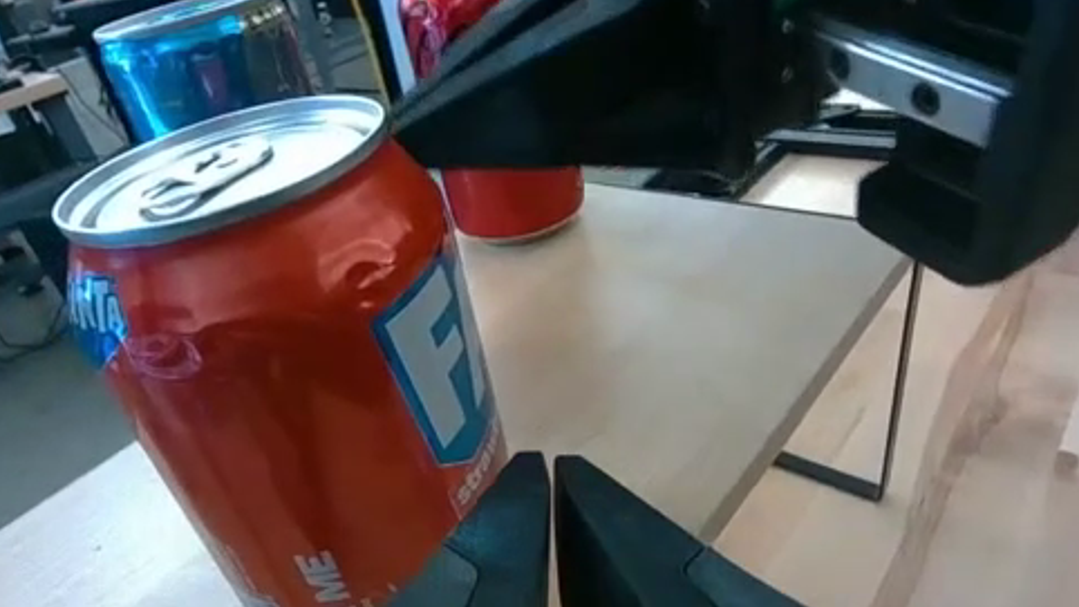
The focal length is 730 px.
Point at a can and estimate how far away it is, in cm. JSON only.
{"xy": [287, 386], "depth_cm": 10.1}
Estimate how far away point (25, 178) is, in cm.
243.7
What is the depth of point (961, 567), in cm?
31.9
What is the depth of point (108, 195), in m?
0.109
